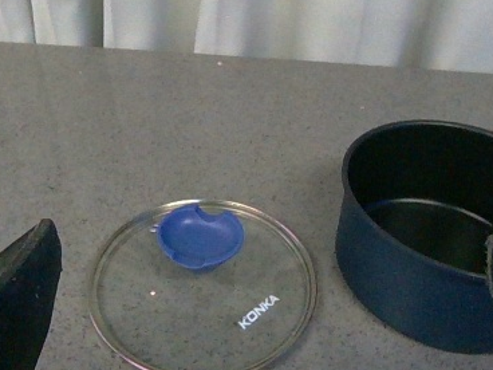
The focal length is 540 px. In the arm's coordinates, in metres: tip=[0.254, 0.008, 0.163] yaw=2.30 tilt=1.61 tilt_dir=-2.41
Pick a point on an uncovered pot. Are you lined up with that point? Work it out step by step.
Uncovered pot: pixel (424, 271)
Going straight down, the gripper lands: below the image
Offset right in the image ≈ 0.120 m
Offset up in the image ≈ 0.165 m
Image right, in the arm's axes = (cos(yaw), sin(yaw)) = (cos(2.30), sin(2.30)) = (-0.666, 0.746)
Image up, in the arm's axes = (-sin(yaw), cos(yaw)) = (-0.746, -0.666)
Move = offset right × image right + offset up × image up = 0.120 × (-0.666, 0.746) + 0.165 × (-0.746, -0.666) = (-0.203, -0.020) m
Target = tip + move = (0.254, 0.008) + (-0.203, -0.020) = (0.051, -0.012) m
Length of the move = √((-0.203)² + (-0.020)²) = 0.204 m
Lined up (within 0.02 m)? 0.204 ≥ 0.02, so no
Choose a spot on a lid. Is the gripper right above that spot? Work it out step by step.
Lid: pixel (201, 288)
Going straight down, the gripper lands: below the image
Offset right in the image ≈ -0.015 m
Offset up in the image ≈ 0.217 m
Image right, in the arm's axes = (cos(yaw), sin(yaw)) = (cos(2.30), sin(2.30)) = (-0.666, 0.746)
Image up, in the arm's axes = (-sin(yaw), cos(yaw)) = (-0.746, -0.666)
Move = offset right × image right + offset up × image up = -0.015 × (-0.666, 0.746) + 0.217 × (-0.746, -0.666) = (-0.152, -0.156) m
Target = tip + move = (0.254, 0.008) + (-0.152, -0.156) = (0.102, -0.148) m
Length of the move = √((-0.152)² + (-0.156)²) = 0.218 m
Lined up (within 0.02 m)? 0.218 ≥ 0.02, so no
